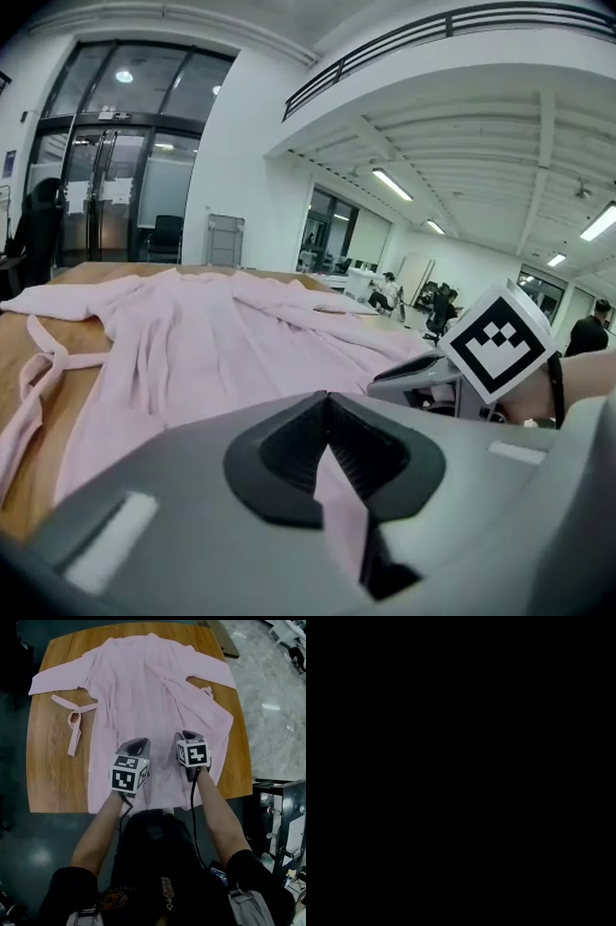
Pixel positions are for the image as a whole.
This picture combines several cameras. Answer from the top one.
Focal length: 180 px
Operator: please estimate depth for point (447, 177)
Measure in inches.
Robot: Roughly 80.9 in
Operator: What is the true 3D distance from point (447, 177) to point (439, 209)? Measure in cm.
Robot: Roughly 132.9 cm
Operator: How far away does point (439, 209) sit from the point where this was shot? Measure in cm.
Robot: Roughly 317.0 cm
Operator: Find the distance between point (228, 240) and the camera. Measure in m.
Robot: Roughly 3.130 m
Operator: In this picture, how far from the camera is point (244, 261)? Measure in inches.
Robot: Roughly 139.6 in
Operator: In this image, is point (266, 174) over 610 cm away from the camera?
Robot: Nope
